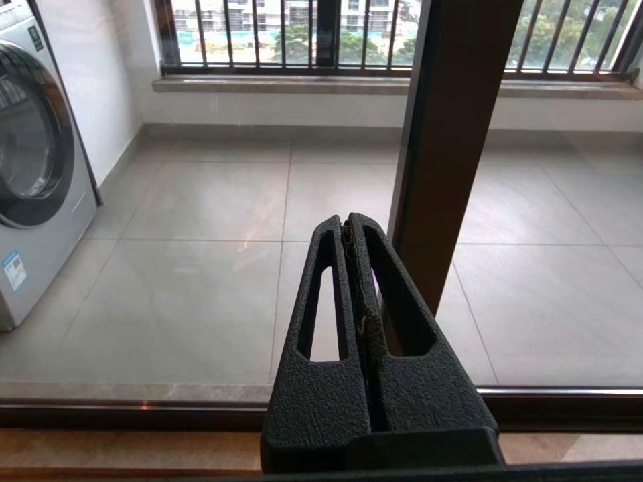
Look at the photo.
Input: How far are the surface at x=135, y=461 and the surface at x=177, y=436 from each other? Tell me briefly.
Output: About 100 mm.
Input: Let me know the depth of the surface at x=183, y=438. Tell me briefly.
Output: 989 mm or so.
Input: Please report the distance between the lens and the surface at x=445, y=154. Tell me briefly.
Output: 563 mm or so.
Input: Tell me the distance from the camera to the surface at x=398, y=227. Tell me briefly.
Output: Approximately 648 mm.
Input: How far off is the surface at x=235, y=455 from whoever took this picture? Tell me briefly.
Output: It's 959 mm away.
Input: Check: the surface at x=177, y=436 nearer than 400 mm to camera?
Output: nope
Input: In this picture, how far from the camera is the surface at x=135, y=461? Tell me briefly.
Output: Depth: 939 mm.
Input: What depth would a depth sensor at the camera report for the surface at x=67, y=437? Tell me briefly.
Output: Roughly 979 mm from the viewpoint.
